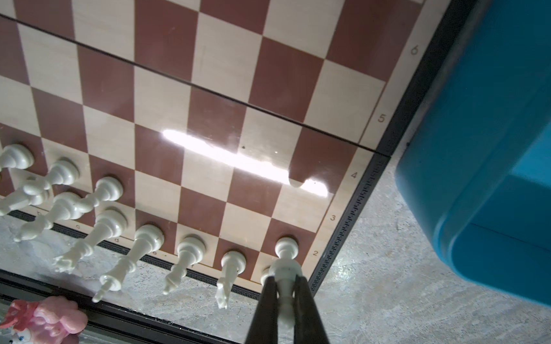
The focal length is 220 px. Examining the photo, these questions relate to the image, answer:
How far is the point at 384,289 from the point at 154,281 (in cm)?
21.1

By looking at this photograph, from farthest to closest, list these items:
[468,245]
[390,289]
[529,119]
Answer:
[390,289] → [468,245] → [529,119]

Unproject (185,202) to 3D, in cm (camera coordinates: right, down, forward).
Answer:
(-6.0, 1.9, 15.1)

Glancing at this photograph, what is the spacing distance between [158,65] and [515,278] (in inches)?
7.90

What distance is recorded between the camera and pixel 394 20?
90 mm

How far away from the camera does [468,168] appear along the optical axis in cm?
8.2

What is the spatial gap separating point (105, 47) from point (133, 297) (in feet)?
0.737

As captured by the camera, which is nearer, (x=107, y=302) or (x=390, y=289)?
(x=390, y=289)

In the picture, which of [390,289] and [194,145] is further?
[390,289]

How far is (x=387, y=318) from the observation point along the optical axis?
19.7cm

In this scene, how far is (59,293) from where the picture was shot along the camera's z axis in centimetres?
24.7

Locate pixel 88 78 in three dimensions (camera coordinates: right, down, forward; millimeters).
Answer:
(-102, -48, 123)

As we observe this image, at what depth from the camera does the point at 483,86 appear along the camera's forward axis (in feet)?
0.274

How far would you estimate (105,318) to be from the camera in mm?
256

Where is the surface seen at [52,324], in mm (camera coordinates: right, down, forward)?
(-208, 133, 220)

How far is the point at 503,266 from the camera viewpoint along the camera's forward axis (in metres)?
0.106

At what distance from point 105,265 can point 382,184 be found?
10.12 inches

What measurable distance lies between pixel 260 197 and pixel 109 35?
113 millimetres

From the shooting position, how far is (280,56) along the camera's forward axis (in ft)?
0.339

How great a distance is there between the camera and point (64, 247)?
0.216m

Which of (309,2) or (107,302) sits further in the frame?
(107,302)

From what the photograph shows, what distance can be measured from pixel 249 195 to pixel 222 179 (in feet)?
0.064

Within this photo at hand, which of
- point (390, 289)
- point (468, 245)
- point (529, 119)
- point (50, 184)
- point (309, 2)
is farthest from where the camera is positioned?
point (390, 289)
